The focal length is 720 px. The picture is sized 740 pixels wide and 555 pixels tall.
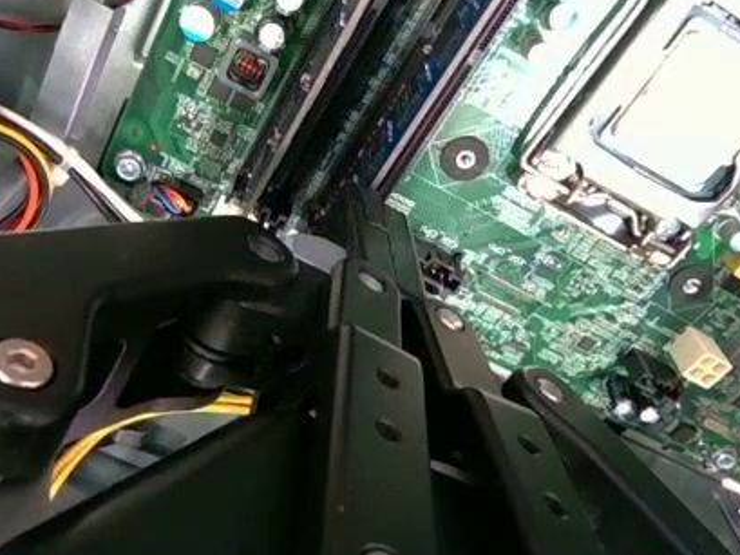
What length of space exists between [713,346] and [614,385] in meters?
0.029

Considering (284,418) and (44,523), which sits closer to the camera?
(44,523)

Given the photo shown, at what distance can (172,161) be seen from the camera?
180mm

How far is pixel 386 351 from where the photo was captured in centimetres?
10.2

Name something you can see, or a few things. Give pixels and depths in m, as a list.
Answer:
- slot rails [415,9]: 0.158 m
- processor socket [686,100]: 0.171 m

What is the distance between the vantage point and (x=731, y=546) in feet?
0.756

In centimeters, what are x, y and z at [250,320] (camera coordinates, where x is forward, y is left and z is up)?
(11.0, 1.9, -0.7)

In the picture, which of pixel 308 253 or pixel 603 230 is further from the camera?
pixel 603 230

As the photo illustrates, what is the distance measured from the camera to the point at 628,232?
7.53 inches

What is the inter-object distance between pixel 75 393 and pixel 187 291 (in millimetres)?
31

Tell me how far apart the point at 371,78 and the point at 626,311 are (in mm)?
101

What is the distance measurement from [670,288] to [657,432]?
5.5 centimetres

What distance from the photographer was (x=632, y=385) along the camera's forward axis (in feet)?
0.710

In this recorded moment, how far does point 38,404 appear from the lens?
0.068 metres

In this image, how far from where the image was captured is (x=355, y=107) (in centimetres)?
16.8

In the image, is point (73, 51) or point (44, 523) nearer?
point (44, 523)

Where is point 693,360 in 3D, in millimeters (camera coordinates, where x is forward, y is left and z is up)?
(205, -89, -23)

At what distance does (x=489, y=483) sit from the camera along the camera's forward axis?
0.298 feet
